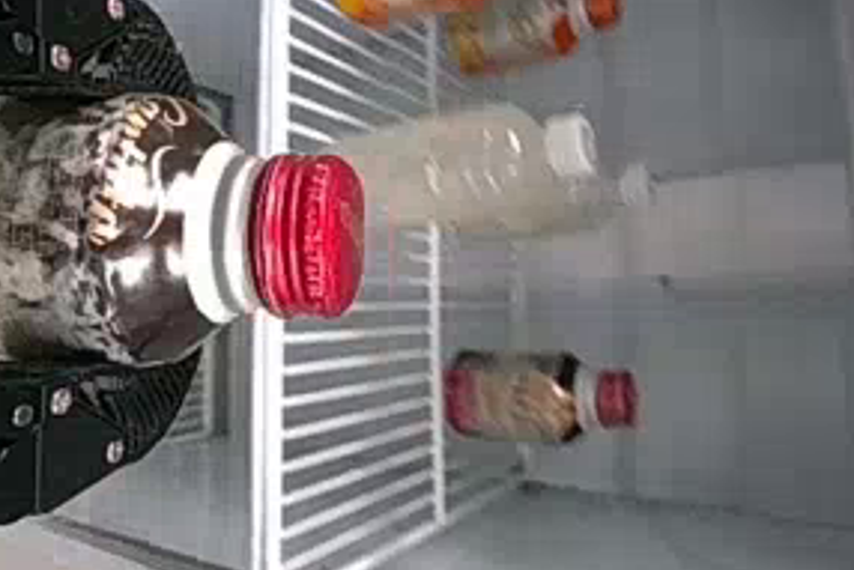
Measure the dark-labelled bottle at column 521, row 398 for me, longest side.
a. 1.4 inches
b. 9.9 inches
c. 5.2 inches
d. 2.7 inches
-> c
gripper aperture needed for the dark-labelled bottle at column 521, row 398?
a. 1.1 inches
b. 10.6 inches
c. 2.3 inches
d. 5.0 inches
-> c
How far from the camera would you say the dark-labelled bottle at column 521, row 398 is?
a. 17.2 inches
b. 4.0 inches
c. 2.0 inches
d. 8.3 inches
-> a
